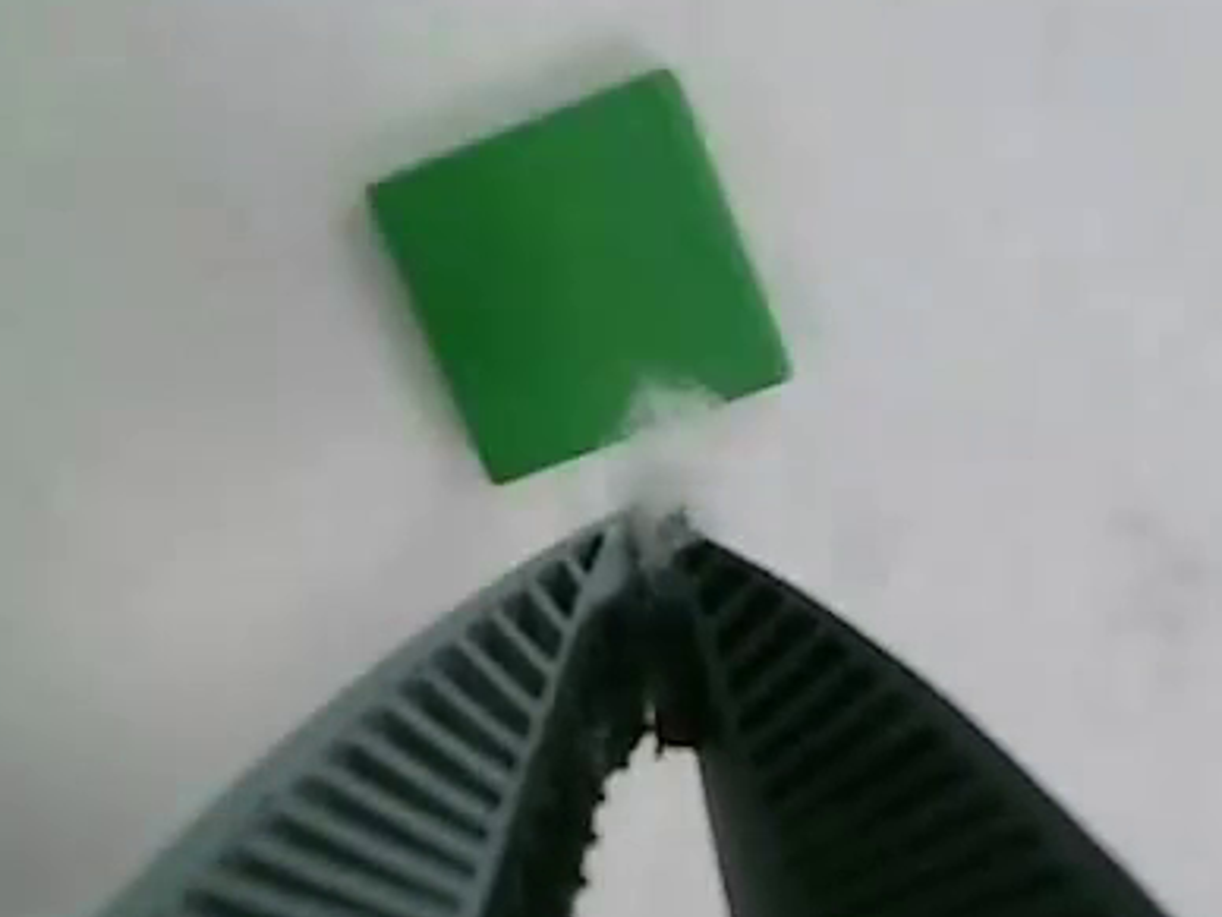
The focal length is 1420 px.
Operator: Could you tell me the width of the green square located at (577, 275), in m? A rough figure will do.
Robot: Roughly 0.04 metres.
